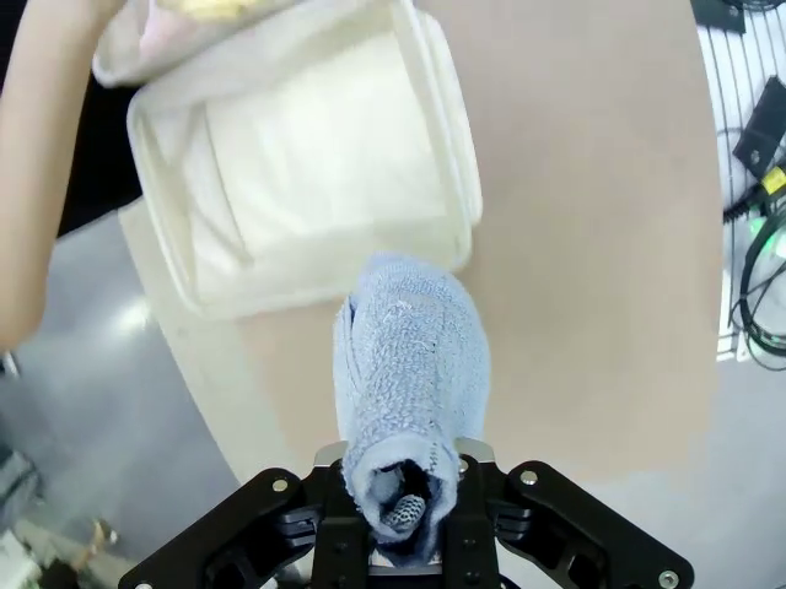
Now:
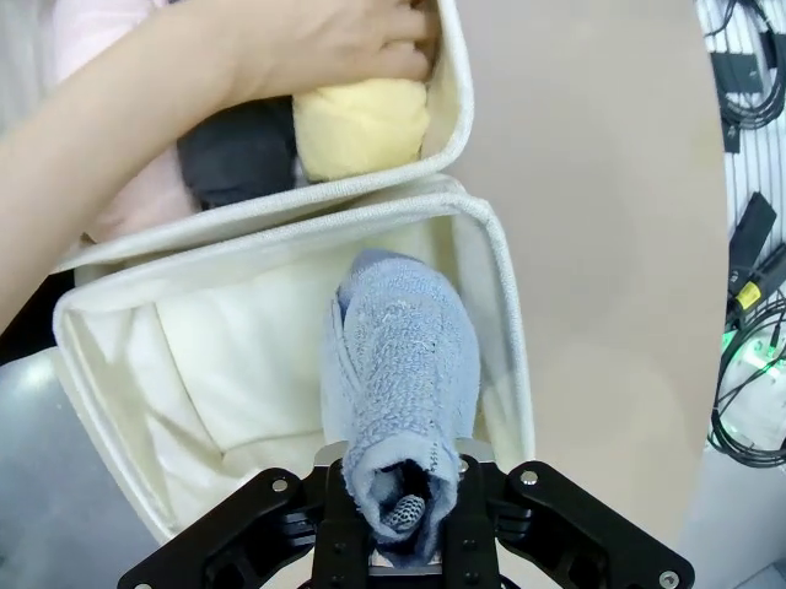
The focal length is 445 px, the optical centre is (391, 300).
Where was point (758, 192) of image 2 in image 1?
[775, 76]
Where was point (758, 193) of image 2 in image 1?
[775, 77]
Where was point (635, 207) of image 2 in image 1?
[598, 42]
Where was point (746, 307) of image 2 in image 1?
[771, 192]
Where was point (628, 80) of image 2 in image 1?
out of view
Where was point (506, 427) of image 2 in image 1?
[449, 179]
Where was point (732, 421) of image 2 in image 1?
[767, 316]
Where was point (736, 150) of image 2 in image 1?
[742, 30]
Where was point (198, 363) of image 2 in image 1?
[238, 178]
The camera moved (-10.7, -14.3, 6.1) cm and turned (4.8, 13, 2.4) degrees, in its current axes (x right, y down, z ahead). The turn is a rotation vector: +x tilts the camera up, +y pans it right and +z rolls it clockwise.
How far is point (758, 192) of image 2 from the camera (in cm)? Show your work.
Match in image 1: (775, 76)
Lens distortion: too large to triangulate
Depth ≈ 47.6 cm
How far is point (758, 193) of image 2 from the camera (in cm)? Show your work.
Match in image 1: (775, 77)
Lens distortion: too large to triangulate
Depth ≈ 47.5 cm
